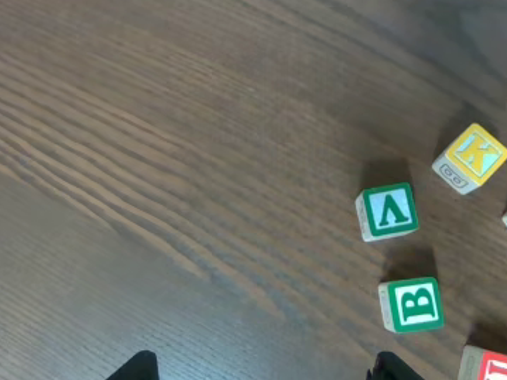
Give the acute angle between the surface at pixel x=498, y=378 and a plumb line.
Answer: about 89°
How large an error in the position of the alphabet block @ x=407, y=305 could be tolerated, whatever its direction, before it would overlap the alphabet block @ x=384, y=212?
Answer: about 2.6 centimetres
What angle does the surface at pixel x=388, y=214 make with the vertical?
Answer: about 89°
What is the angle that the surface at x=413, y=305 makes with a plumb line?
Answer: about 89°
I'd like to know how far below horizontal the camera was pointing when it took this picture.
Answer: about 77°
